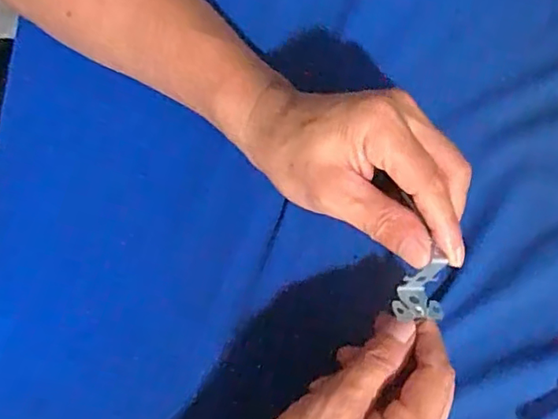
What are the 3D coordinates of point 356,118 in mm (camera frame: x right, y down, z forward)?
(38, -44, 269)

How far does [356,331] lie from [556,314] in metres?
0.122

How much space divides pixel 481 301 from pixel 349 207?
11.7 cm

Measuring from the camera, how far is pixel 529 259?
0.325 m

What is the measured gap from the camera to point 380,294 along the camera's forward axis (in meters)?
0.332

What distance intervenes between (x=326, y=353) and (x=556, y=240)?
156mm

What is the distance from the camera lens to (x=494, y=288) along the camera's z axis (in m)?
0.329

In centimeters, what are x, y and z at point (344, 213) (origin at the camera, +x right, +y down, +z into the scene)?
(3.4, 0.2, 28.3)

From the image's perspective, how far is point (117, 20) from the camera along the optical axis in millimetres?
337

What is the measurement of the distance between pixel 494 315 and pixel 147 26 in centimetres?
26.4

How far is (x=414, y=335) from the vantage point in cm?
29.3

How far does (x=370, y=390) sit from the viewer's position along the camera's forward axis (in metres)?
0.277

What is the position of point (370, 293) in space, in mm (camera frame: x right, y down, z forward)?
(56, 51, 335)

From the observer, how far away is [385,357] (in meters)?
0.286

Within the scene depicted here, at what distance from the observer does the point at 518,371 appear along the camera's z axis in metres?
0.319

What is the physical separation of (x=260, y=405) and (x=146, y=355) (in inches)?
3.49

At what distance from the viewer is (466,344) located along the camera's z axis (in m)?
0.328

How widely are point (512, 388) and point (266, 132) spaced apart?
0.208 metres
